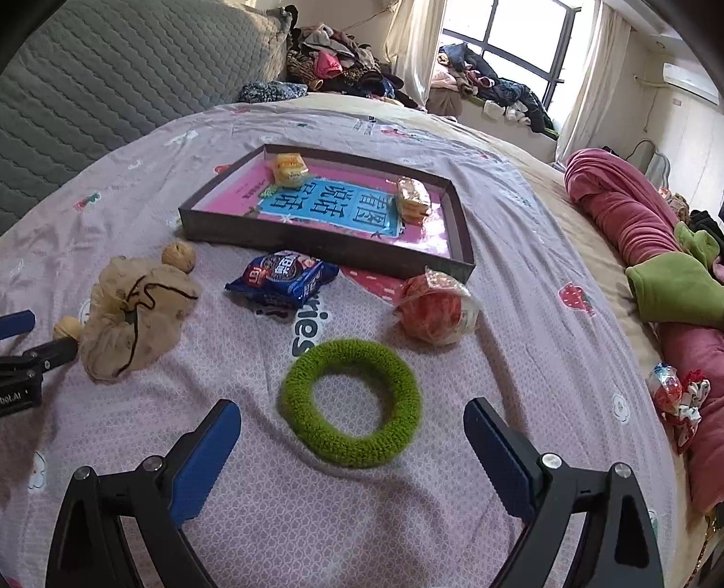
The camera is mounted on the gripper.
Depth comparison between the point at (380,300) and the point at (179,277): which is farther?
point at (380,300)

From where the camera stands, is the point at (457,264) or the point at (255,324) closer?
point at (255,324)

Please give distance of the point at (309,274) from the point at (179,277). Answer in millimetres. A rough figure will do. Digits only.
100

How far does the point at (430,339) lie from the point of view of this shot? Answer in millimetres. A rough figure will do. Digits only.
195

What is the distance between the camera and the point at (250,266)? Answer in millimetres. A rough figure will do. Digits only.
222

